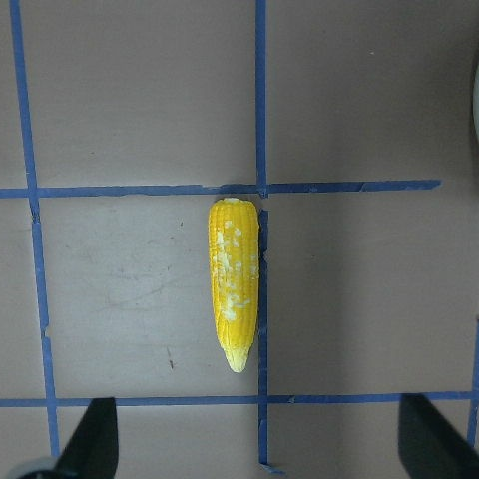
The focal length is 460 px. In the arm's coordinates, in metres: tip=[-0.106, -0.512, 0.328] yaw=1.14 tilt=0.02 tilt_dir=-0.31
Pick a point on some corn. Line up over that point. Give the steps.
Corn: at (234, 227)
Going straight down, the gripper lands at: (232, 260)
Gap right in the picture ≈ 0.002 m
Gap up in the picture ≈ 0.033 m
Picture right, in the arm's axes = (cos(yaw), sin(yaw)) = (cos(1.14), sin(1.14)) = (0.418, 0.909)
Picture up, in the arm's axes = (-sin(yaw), cos(yaw)) = (-0.909, 0.418)
Move = gap right · picture right + gap up · picture up = 0.002 · (0.418, 0.909) + 0.033 · (-0.909, 0.418) = (-0.029, 0.016) m
Goal = tip + move = (-0.106, -0.512) + (-0.029, 0.016) = (-0.135, -0.496) m
Distance to move = √((-0.029)² + 0.016²) = 0.033 m
Lined up before the move (within 0.02 m)? 0.033 ≥ 0.02, so no
